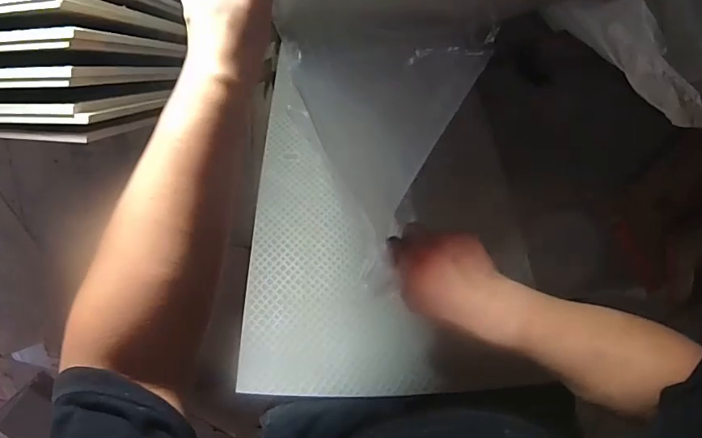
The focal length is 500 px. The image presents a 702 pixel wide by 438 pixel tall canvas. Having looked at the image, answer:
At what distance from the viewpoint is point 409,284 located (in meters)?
0.47

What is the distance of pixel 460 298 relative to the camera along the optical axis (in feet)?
1.43

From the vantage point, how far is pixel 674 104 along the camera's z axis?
473 millimetres

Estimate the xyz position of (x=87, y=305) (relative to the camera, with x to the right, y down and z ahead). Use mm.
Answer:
(-157, 58, 270)

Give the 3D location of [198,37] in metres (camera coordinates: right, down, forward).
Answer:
(-0.103, -0.120, 0.309)

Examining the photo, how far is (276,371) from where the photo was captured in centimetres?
59.5

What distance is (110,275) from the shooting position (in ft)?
0.88

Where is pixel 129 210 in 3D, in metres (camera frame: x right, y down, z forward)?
(-0.134, -0.001, 0.285)

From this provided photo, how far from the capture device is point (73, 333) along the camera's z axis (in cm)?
27.4

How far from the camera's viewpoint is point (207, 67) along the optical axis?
299 mm

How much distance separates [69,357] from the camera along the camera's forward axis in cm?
27.9

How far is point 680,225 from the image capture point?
1345mm
